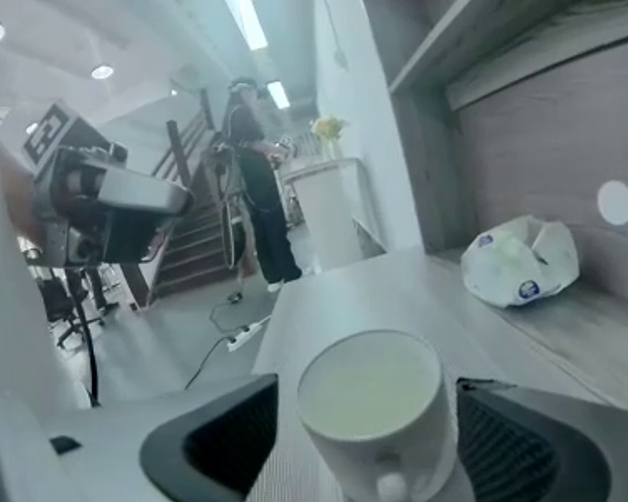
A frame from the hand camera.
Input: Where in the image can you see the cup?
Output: (373, 411)
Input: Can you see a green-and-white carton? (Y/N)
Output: N.
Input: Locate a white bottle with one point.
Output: The camera can't see the white bottle from here.
